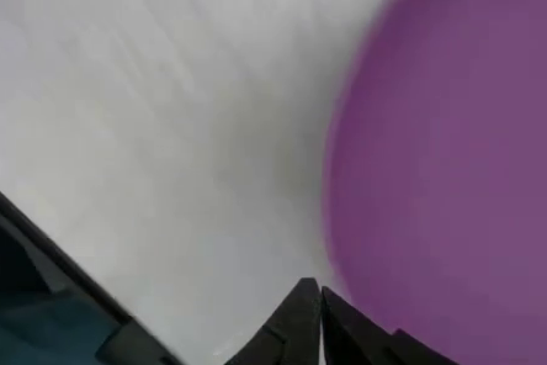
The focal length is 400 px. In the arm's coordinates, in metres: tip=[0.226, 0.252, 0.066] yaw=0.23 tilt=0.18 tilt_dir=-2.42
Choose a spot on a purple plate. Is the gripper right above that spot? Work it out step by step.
Purple plate: pixel (495, 176)
Where the gripper would land: (325, 201)
Offset right in the picture ≈ 0.065 m
Offset up in the picture ≈ 0.015 m
Picture right, in the arm's axes = (cos(yaw), sin(yaw)) = (cos(0.23), sin(0.23)) = (0.974, 0.228)
Picture up, in the arm's axes = (-sin(yaw), cos(yaw)) = (-0.228, 0.974)
Move = offset right × picture right + offset up × picture up = 0.065 × (0.974, 0.228) + 0.015 × (-0.228, 0.974) = (0.060, 0.029) m
Goal = tip + move = (0.226, 0.252) + (0.060, 0.029) = (0.286, 0.281) m
Distance to move = √(0.060² + 0.029²) = 0.067 m
Lined up (within 0.02 m)? 0.067 ≥ 0.02, so no
